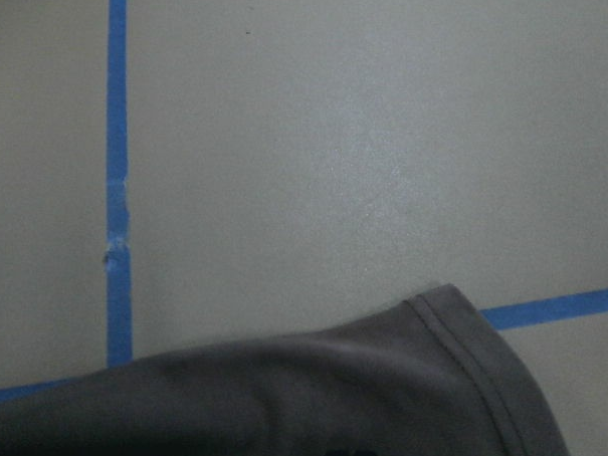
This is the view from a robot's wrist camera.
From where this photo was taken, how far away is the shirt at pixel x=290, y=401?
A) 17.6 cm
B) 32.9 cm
A
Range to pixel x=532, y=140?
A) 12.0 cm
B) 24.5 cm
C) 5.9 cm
B
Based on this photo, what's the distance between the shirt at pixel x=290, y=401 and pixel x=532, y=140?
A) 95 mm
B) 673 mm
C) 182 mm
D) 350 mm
C
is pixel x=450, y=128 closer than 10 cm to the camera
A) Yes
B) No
B
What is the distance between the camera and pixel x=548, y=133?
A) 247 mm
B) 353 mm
A
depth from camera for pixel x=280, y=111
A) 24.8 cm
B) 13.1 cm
A
